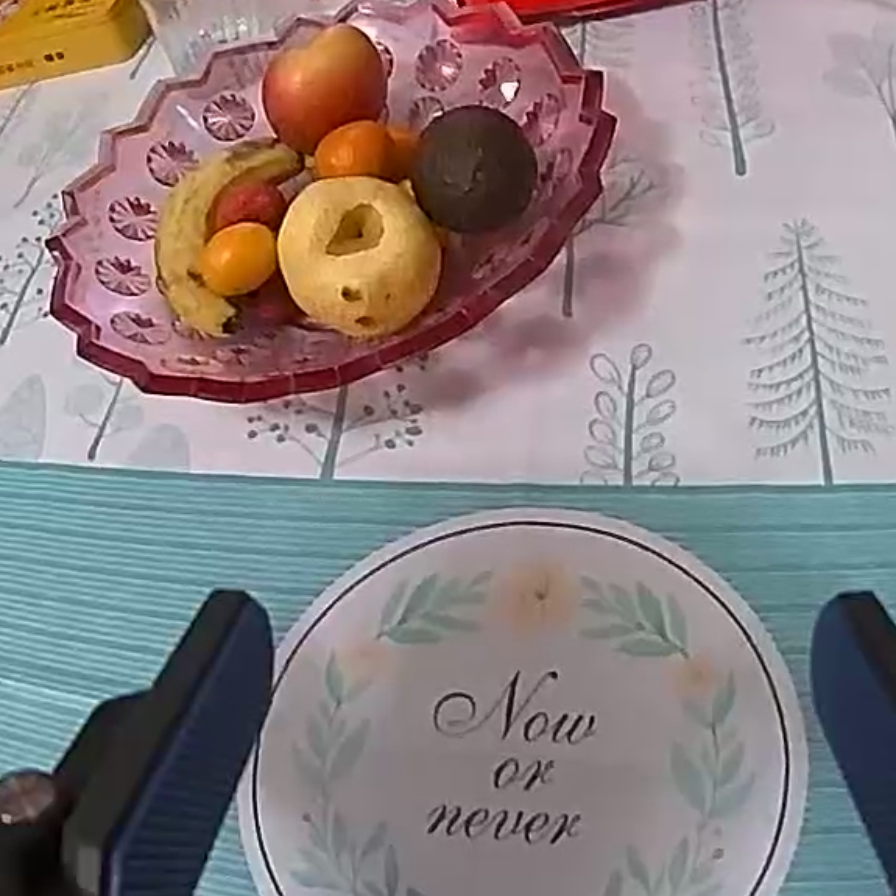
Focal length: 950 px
Starting at the dark avocado at pixel (x=472, y=170) in the picture, which horizontal direction leads toward the banana at pixel (x=204, y=310), left or right? -> left
Suppose someone at the camera is told the banana at pixel (x=204, y=310) is leftward of the dark avocado at pixel (x=472, y=170). Were they told the truth? -> yes
